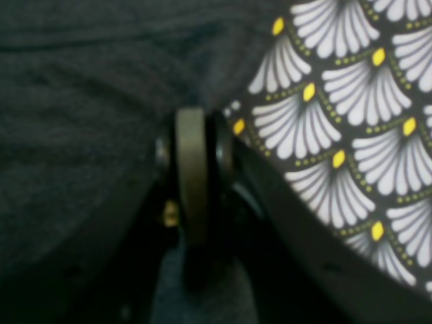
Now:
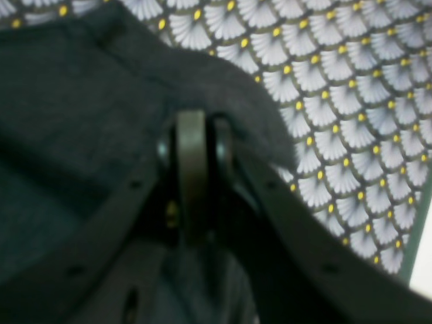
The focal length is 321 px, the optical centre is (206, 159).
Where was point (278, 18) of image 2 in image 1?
[354, 135]
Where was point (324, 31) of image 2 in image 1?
out of view
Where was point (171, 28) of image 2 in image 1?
hidden
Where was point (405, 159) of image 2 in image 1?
out of view
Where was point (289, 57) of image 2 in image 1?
[384, 207]
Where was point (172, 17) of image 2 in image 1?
hidden
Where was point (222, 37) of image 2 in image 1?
hidden
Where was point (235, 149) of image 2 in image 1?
on the gripper
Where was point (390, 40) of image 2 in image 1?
out of view
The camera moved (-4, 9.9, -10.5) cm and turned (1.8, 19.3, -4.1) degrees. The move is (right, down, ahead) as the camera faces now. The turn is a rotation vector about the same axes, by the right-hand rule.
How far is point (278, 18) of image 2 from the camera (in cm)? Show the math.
Same point in image 1: (354, 135)
Lens distortion: small
Corrected for the turn = (354, 135) rotated by (-1.8, -19.3, 4.1) degrees = (237, 153)
Disparity in y = 153 - 18 = 135 px
Pixels from centre = 153 - 159 = -6 px
Depth = (focal length * move down - pixels from centre * move ahead) / disparity = (321 * 9.9 - (-6) * (-10.5)) / 135 = (3177.9 - 63) / 135 = 3114.9 / 135 = 23.1 cm
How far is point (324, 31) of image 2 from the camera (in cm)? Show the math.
Same point in image 1: out of view, so can't triangulate
Depth ~ 24.2 cm
